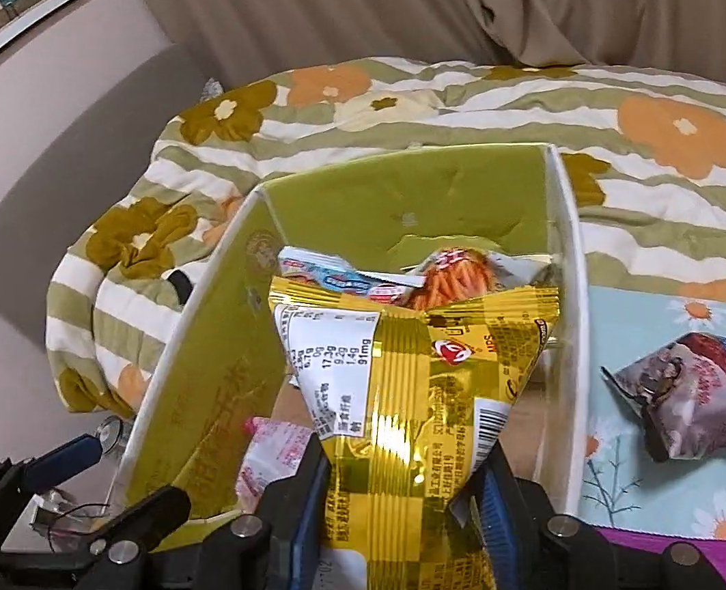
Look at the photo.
Q1. What's the distance to point (x=181, y=46) from the camera position (millimeters)?
A1. 1250

Q2. More than 500 mm between the camera and point (x=568, y=285)?
A2. no

Q3. Estimate the distance between the camera and point (x=453, y=357). Use millimeters.
A3. 99

Q4. Depth-wise, point (x=681, y=277) or point (x=651, y=31): which comes first?
A4. point (x=681, y=277)

Q5. How far back is point (x=288, y=16) relative to point (x=78, y=213), as seen by the camera (millimeters)?
A5. 179

Q6. Point (x=651, y=31) is how far from point (x=453, y=357) (millimeters)?
A6. 1324

